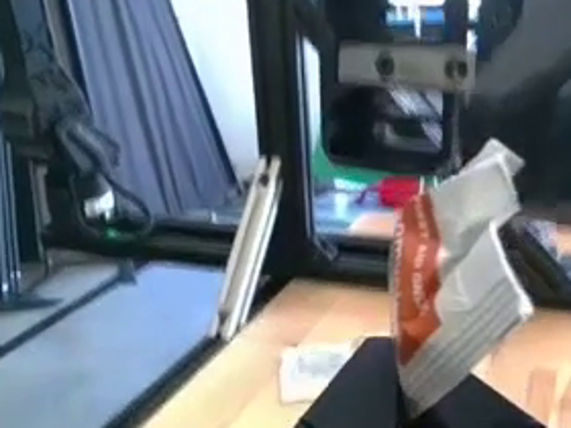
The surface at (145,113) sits 2741 millimeters from the camera.
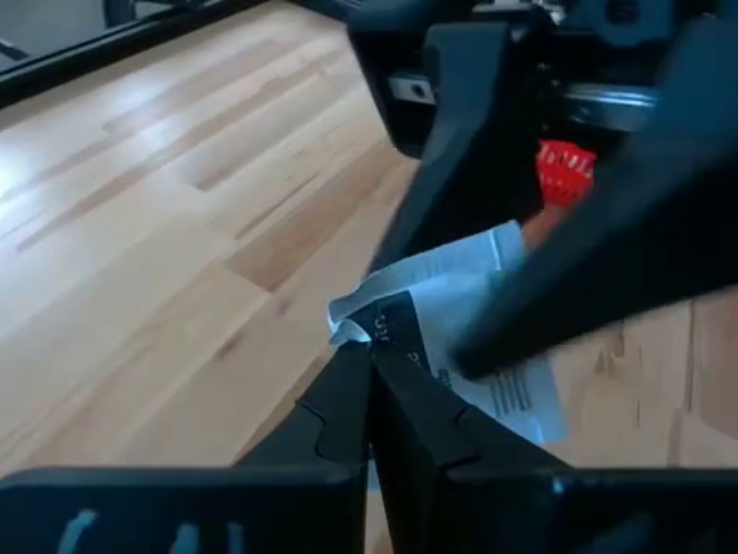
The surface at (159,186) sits 333 millimeters from the camera.
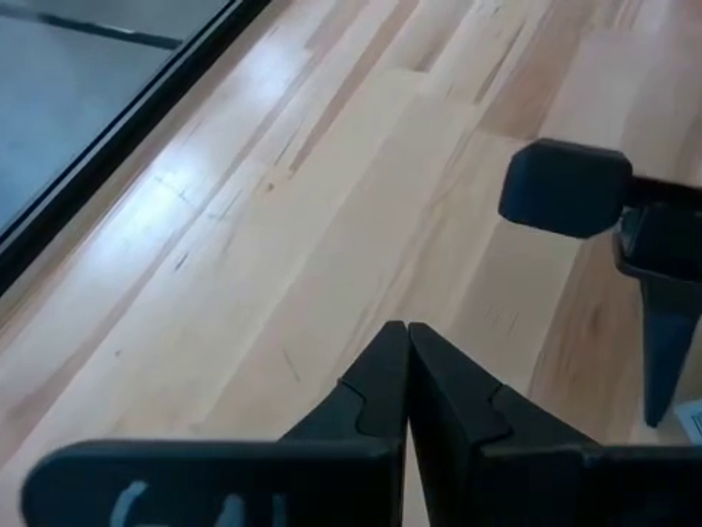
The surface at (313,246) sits 279 millimeters from the camera.
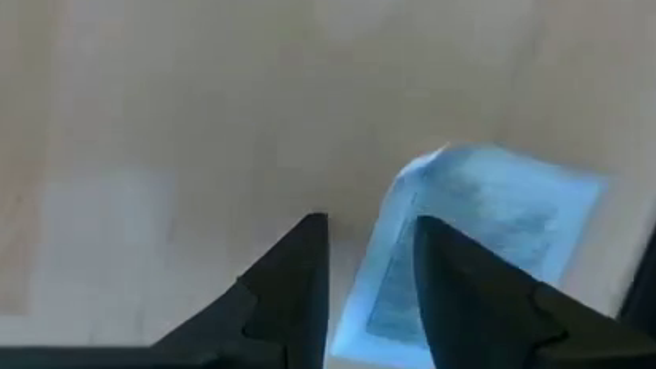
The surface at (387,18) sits 102 millimeters from the camera.
